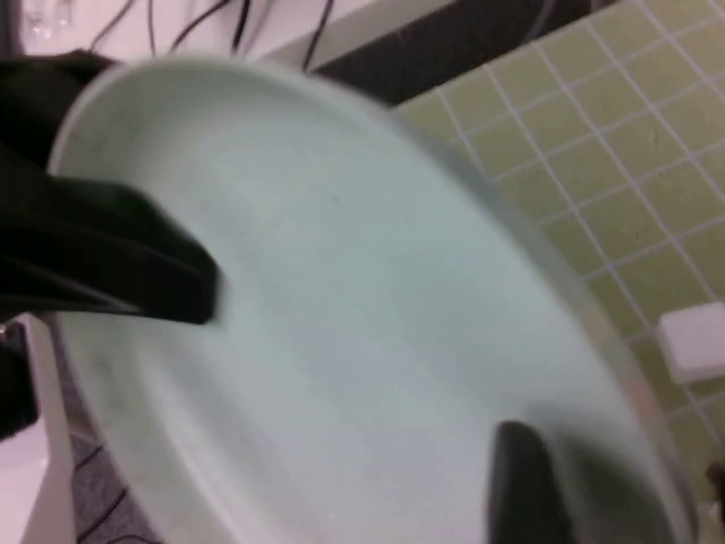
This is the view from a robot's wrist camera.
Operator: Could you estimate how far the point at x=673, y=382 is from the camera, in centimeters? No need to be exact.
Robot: I'd estimate 38 centimeters.
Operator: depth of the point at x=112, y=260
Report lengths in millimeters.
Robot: 165 millimeters from the camera.
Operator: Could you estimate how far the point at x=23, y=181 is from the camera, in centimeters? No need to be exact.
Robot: Its depth is about 16 centimeters.
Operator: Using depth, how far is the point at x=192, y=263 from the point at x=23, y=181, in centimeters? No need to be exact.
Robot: Around 4 centimeters.
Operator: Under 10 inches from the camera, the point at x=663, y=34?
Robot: No
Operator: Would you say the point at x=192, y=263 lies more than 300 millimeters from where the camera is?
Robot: No
